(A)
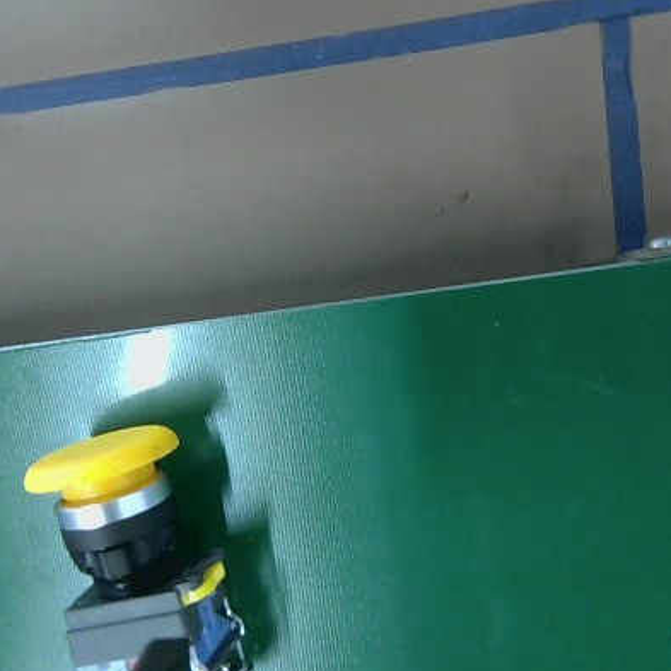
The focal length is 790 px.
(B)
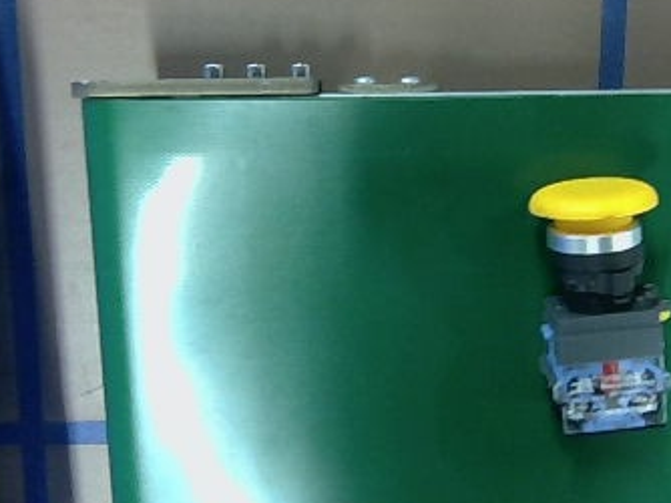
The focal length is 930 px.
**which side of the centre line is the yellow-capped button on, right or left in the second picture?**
Right.

